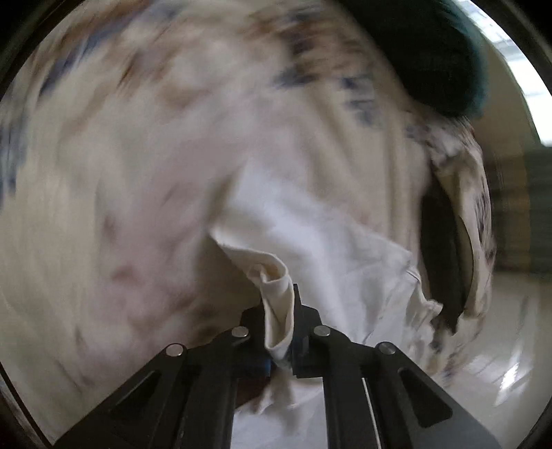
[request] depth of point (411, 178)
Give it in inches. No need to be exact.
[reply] 10 in.
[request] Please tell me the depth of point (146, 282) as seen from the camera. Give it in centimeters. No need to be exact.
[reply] 13 cm.
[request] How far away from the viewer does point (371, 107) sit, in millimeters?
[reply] 241 mm.
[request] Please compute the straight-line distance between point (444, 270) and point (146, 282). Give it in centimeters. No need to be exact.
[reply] 39 cm.
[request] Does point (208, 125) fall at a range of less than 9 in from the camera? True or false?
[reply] True.
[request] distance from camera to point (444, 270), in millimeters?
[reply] 264 mm.
